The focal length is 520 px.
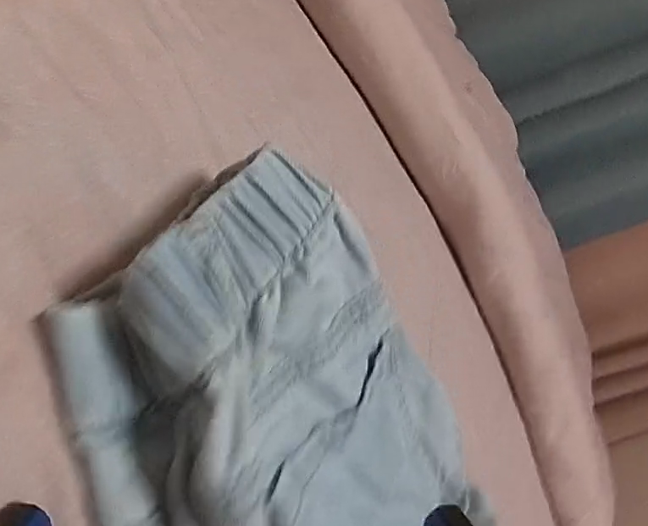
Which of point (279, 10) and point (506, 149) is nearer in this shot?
point (279, 10)

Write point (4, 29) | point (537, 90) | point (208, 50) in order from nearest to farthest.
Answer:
point (4, 29) → point (208, 50) → point (537, 90)

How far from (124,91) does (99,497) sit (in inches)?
5.82

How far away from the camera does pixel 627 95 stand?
3.665 ft

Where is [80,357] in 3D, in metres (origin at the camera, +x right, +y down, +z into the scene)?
(-0.056, 0.020, 0.110)

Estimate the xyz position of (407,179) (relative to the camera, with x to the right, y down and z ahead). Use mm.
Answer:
(82, -82, 504)

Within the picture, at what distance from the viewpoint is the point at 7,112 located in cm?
12.9

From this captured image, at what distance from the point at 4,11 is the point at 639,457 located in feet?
6.35

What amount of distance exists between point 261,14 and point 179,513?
1.191 ft

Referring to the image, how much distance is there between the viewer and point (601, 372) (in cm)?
146.8

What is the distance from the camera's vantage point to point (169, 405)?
11.7 cm

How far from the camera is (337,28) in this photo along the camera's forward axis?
0.47 meters

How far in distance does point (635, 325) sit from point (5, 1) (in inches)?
64.69

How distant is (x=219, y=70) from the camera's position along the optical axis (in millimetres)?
263

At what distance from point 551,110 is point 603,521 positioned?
0.95 metres

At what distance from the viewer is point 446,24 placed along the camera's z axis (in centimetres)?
96.7

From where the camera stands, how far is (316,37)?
18.28 inches

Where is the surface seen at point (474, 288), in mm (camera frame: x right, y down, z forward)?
(164, 23, 552)

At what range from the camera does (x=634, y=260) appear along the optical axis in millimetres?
1311

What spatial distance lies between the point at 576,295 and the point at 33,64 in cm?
151.1

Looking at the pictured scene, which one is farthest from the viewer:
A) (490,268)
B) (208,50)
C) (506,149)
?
(506,149)

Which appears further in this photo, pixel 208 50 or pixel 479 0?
pixel 479 0

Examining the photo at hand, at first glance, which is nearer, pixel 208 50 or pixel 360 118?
pixel 208 50
